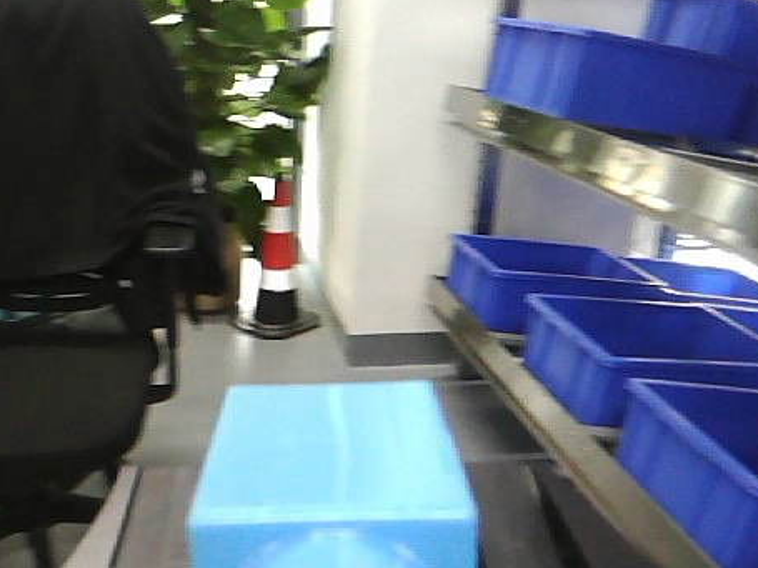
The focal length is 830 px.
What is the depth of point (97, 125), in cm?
154.4
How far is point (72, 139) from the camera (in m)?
1.545
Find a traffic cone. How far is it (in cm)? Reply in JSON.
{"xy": [277, 254], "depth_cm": 267.4}
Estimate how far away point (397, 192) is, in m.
2.307
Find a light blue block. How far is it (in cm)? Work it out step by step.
Position in the image: (334, 480)
Edges: (191, 560), (479, 553)
Apparent size = sqrt((479 - 191)^2 + (560 - 553)^2) = 288 px
True size: about 3.0 cm
Depth = focal length * true size / apparent size = 830 * 3.0 / 288 = 8.6 cm
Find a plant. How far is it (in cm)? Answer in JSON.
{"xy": [232, 29], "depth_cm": 241.4}
